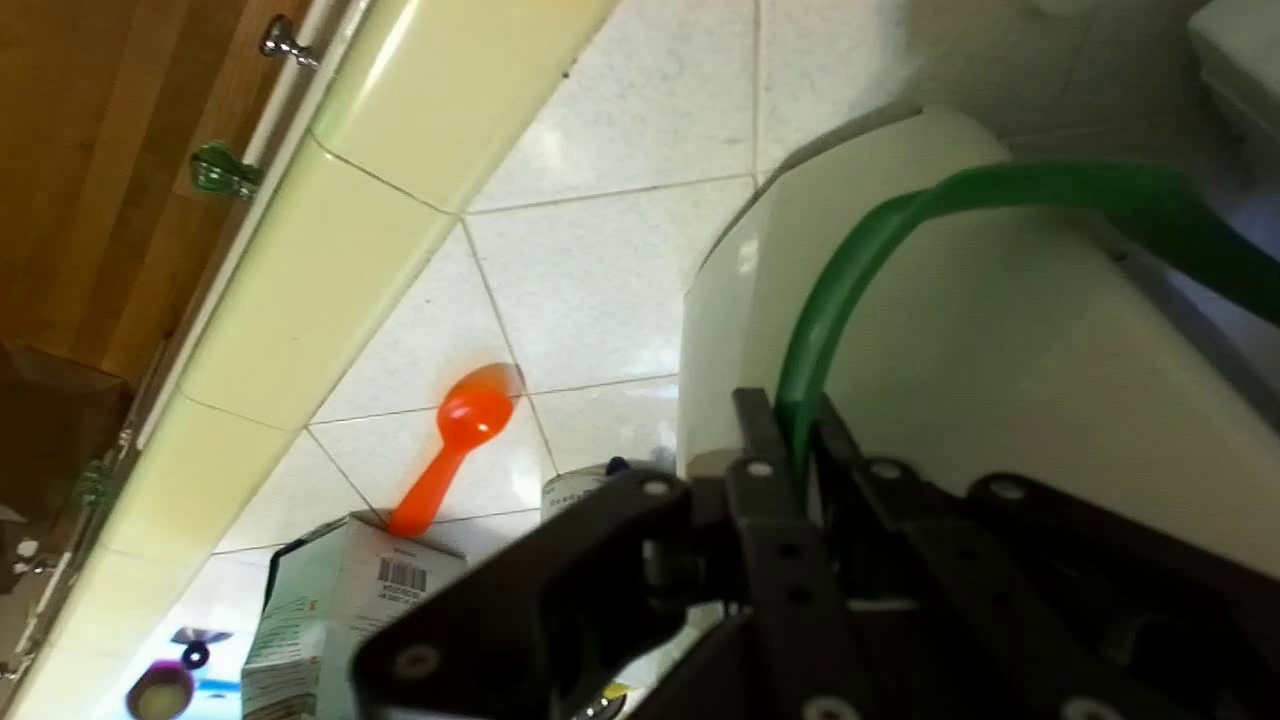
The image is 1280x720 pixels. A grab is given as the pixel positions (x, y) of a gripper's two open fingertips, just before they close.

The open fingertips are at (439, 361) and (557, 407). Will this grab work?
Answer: No

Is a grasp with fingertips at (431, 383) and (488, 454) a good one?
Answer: No

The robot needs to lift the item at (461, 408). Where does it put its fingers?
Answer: [[416, 396], [516, 432]]

